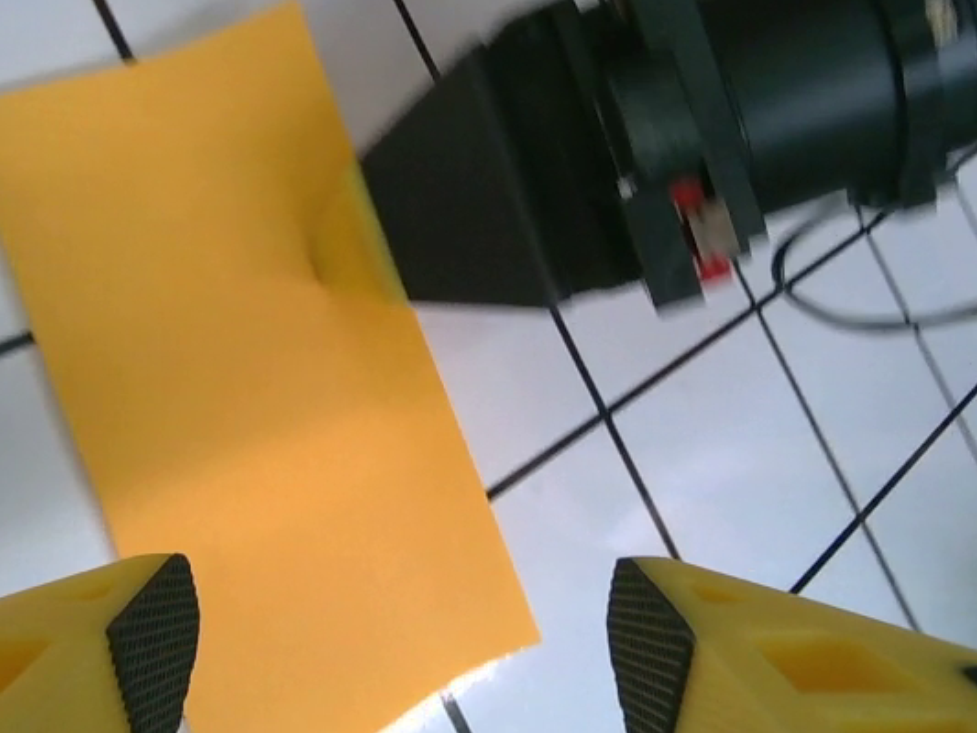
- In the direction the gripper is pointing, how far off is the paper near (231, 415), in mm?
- 99 mm
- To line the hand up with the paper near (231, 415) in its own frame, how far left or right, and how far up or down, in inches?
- 1.8 in to the left, 1.5 in down
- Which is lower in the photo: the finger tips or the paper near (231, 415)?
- the finger tips
